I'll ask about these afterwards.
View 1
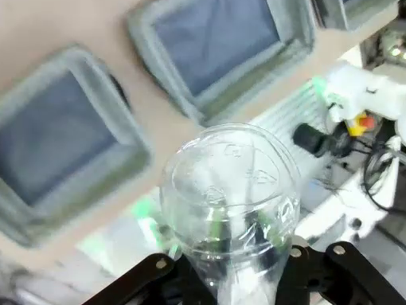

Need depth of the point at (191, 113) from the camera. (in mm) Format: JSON {"result_mm": 429}
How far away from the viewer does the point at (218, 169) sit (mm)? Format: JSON {"result_mm": 115}
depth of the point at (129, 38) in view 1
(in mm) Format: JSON {"result_mm": 414}
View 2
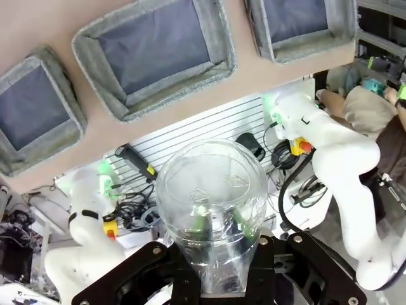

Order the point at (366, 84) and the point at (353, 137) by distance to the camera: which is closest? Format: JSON {"result": "point at (353, 137)"}
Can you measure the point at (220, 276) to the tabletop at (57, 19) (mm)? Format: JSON {"result_mm": 519}
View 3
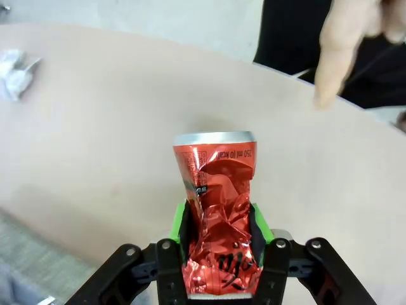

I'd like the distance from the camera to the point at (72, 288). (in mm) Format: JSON {"result_mm": 181}
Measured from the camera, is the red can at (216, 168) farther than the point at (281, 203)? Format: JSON {"result": false}
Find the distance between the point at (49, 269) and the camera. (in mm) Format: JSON {"result_mm": 189}
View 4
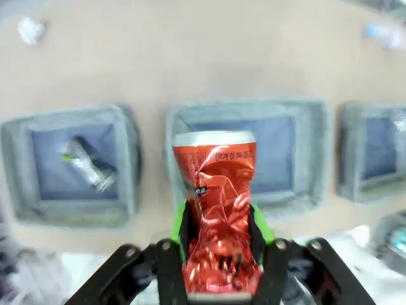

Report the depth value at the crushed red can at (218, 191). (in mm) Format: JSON {"result_mm": 123}
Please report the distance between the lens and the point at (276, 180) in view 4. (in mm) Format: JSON {"result_mm": 461}
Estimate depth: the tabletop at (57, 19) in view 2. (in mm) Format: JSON {"result_mm": 343}
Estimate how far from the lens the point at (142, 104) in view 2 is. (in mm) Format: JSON {"result_mm": 498}
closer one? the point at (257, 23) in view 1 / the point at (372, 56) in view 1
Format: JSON {"result": "point at (257, 23) in view 1"}
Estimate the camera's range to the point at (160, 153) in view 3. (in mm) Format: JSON {"result_mm": 225}
